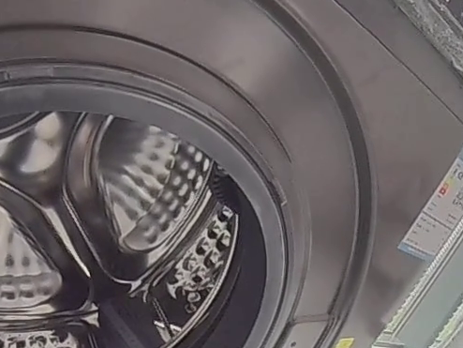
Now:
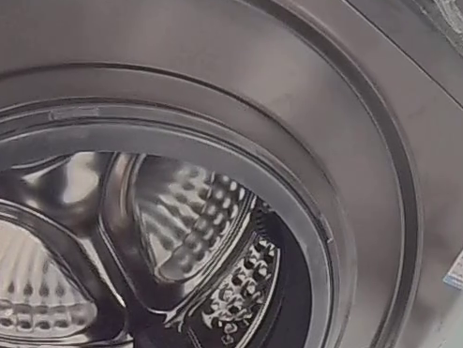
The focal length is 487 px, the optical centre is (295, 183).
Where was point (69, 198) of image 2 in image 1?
[33, 167]
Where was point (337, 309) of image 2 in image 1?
[292, 272]
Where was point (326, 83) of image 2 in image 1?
[279, 49]
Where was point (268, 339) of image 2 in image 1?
[226, 304]
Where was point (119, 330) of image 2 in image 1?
[84, 300]
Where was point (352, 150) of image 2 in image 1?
[306, 115]
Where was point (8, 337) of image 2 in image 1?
out of view
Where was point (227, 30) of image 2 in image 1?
out of view
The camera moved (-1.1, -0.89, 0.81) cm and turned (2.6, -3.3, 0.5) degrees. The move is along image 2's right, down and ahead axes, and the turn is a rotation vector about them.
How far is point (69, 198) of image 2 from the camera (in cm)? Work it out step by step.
Same point in image 1: (33, 167)
Lens distortion: too large to triangulate
Estimated depth: about 51.0 cm
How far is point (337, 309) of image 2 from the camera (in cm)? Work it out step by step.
Same point in image 1: (292, 272)
Lens distortion: small
Without the rotation = (292, 272) rotated by (-2.6, 3.3, -0.5) degrees = (321, 295)
Disparity in x = 321 - 337 = -16 px
Pixels from centre = 321 - 295 = 26 px
Depth = (focal length * move right - pixels from centre * move ahead) / disparity = (487 * (-1.1) - 26 * 0.81) / (-16) = (-535.7 - 21.06) / (-16) = -556.76 / (-16) = 34.8 cm
